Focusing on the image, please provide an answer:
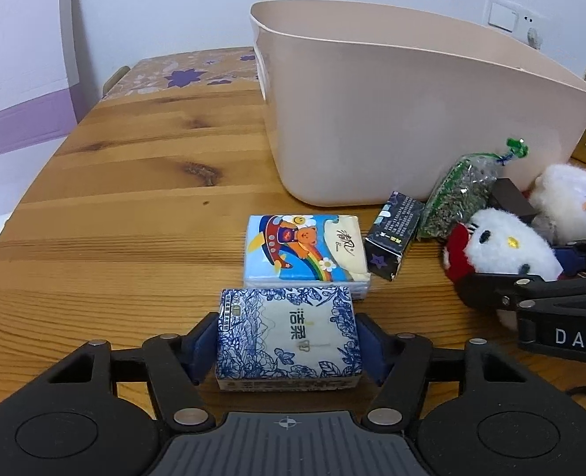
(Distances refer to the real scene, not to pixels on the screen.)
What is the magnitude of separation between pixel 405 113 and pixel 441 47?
0.24 m

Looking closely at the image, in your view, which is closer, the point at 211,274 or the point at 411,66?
the point at 411,66

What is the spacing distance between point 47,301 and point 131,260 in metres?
0.07

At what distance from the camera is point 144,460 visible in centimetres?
4.4

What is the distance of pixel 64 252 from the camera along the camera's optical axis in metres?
0.20

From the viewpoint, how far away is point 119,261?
0.20 m

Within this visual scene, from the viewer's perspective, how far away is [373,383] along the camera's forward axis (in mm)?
140

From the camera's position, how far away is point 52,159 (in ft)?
0.94

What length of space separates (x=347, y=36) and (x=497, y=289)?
28.9 centimetres

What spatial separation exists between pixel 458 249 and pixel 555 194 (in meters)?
0.10

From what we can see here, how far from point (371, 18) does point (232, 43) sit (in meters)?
0.33

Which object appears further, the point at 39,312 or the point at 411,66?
the point at 39,312

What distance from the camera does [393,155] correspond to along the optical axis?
18.6cm

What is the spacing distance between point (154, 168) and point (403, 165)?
0.658 ft

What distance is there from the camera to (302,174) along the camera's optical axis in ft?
0.66

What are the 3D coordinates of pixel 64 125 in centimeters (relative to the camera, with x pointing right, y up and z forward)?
(-41.8, 20.9, 47.2)

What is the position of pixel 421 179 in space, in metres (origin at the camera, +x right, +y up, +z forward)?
(0.085, 0.039, 0.205)

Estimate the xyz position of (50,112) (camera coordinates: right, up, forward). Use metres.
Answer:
(-0.443, 0.232, 0.451)

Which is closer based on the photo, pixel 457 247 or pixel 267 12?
pixel 457 247

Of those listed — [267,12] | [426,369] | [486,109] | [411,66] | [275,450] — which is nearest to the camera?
[275,450]

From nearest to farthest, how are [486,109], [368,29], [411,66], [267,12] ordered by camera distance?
[411,66]
[486,109]
[267,12]
[368,29]

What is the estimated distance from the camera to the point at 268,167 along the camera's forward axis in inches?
10.32

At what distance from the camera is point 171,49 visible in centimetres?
51.6
